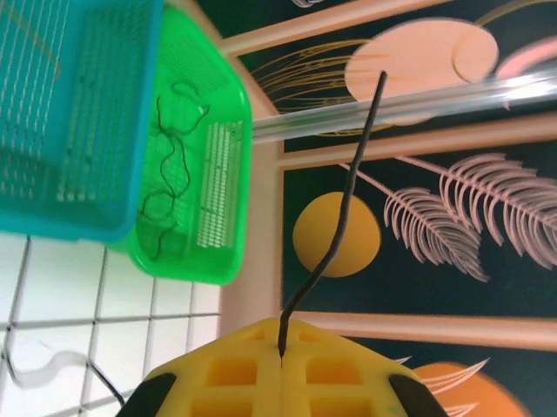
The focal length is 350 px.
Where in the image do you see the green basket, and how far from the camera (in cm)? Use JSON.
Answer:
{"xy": [228, 114], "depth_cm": 66.4}

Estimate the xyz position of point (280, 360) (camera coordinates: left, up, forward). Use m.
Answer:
(-0.001, -0.030, 0.069)

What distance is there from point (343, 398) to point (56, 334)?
0.432 m

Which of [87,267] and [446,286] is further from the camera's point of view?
[446,286]

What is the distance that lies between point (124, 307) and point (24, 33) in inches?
13.79

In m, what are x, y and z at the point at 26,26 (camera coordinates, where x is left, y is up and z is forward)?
(0.274, 0.201, 0.373)

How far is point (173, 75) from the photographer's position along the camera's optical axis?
0.582m

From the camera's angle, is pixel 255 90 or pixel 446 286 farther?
pixel 255 90

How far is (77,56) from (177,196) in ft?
0.822

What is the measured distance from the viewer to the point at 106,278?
1.485 feet

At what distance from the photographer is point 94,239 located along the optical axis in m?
0.321

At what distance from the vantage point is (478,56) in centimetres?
57.2

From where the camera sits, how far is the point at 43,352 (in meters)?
0.370

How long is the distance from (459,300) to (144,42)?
2.042 feet

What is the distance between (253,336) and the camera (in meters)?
0.081

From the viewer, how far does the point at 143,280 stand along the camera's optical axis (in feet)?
1.683

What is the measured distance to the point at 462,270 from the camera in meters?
0.601

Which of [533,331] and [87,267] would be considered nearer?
[87,267]
